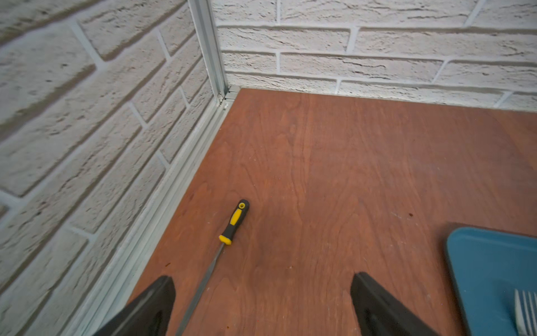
Q1. Figure out whether the screwdriver at pixel (241, 209) lies left or right of the hand.
A1. left

Q2. How far does the camera sit from the screwdriver at pixel (241, 209)? A rough figure will do. Spell it out.
A2. twenty-six centimetres

Q3. I need to center on the scratched blue tray at pixel (483, 256). Shift left or right?
A3. right

Q4. distance camera the scratched blue tray at pixel (483, 256)
A rough figure will do. Spell it out.
A4. twenty-two centimetres

